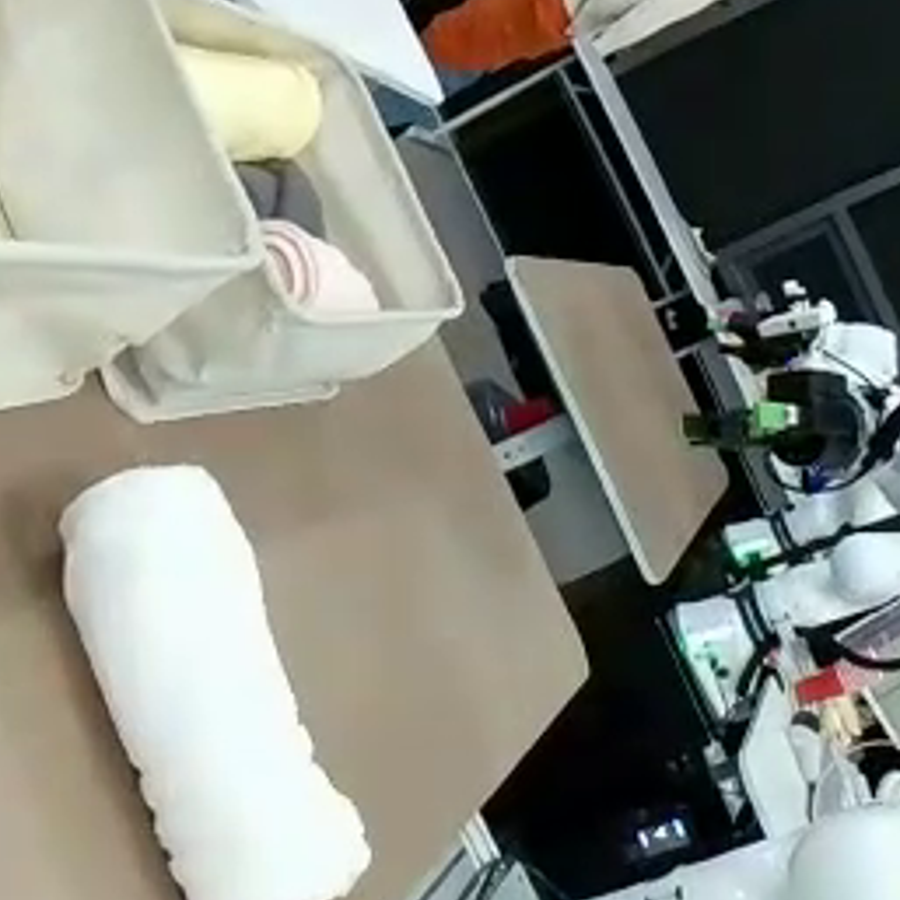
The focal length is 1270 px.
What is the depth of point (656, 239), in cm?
417.6
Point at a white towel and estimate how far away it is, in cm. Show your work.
Pixel: (211, 691)
Edges: (117, 731), (283, 664)
Apparent size = sqrt((283 - 117)^2 + (731 - 664)^2) = 179 px
Actual size: about 7.8 cm
Depth = focal length * actual size / apparent size = 1270 * 7.8 / 179 = 55.3 cm
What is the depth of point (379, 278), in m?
0.860
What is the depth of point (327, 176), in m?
0.850
